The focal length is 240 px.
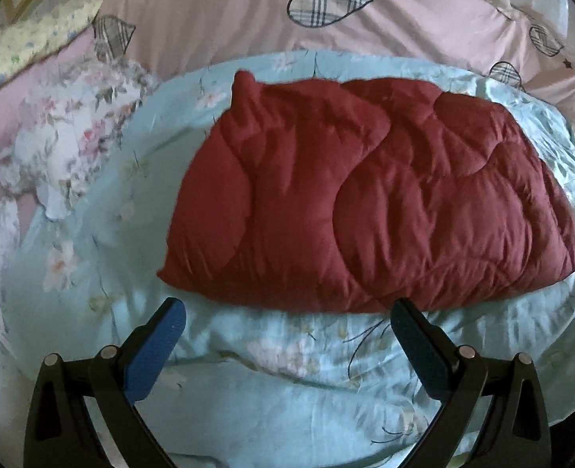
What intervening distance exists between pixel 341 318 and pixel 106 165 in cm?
50.2

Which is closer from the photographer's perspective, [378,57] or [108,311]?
[108,311]

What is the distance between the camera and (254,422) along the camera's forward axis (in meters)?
0.152

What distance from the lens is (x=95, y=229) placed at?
0.978 feet

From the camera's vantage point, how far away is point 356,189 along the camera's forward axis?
0.588 feet

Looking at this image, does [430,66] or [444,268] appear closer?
[444,268]

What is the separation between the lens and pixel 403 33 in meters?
0.381

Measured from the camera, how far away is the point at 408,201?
17.0 cm

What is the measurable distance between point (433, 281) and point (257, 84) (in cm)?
29.9

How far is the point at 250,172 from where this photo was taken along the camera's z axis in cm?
20.1

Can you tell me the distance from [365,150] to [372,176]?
3.1 centimetres

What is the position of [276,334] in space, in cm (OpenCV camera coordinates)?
(-1.0, 9.1, 20.8)

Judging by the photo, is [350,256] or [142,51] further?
[142,51]

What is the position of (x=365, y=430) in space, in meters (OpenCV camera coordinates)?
(0.066, 0.169, 0.151)

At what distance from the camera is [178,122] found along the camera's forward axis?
1.353 ft

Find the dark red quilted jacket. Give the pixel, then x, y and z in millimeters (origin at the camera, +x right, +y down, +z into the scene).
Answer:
[378,215], at (66, -13, 168)

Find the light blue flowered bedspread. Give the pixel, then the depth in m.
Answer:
[260,386], 0.177 m

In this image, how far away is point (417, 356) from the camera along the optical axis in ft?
0.254

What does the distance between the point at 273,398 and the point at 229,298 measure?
9.3 cm
